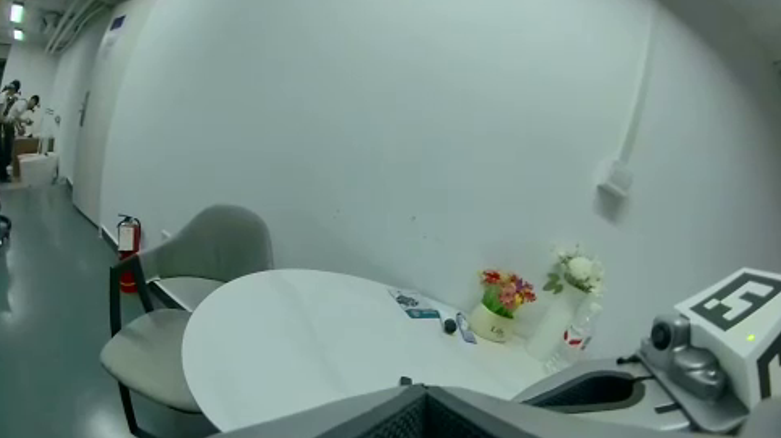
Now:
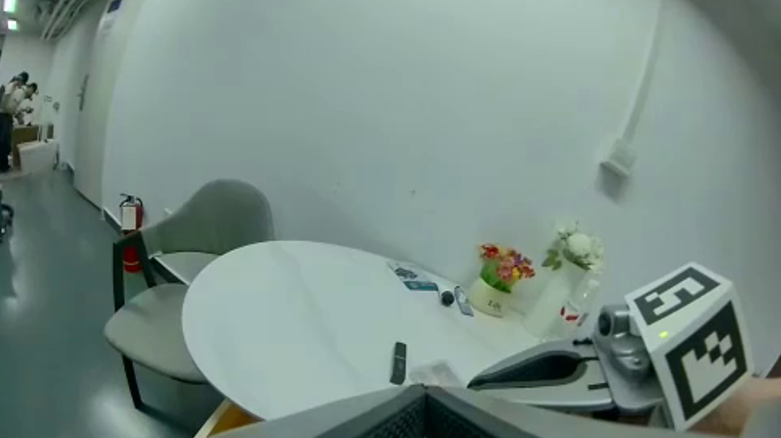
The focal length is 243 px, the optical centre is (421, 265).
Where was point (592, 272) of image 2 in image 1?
[593, 295]
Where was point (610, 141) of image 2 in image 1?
[607, 163]
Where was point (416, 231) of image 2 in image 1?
[416, 258]
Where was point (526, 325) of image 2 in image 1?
[529, 350]
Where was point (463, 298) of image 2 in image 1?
[465, 325]
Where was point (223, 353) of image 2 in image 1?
[225, 388]
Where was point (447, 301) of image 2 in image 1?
[449, 329]
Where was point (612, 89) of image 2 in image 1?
[606, 112]
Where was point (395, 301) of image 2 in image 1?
[397, 330]
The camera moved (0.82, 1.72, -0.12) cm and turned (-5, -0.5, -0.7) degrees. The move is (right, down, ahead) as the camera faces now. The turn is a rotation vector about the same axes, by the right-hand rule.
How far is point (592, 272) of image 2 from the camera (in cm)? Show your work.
Same point in image 1: (593, 295)
Lens distortion: too large to triangulate
Depth ≈ 57.0 cm
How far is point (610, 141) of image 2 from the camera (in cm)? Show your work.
Same point in image 1: (607, 163)
Lens distortion: too large to triangulate
Depth ≈ 57.8 cm
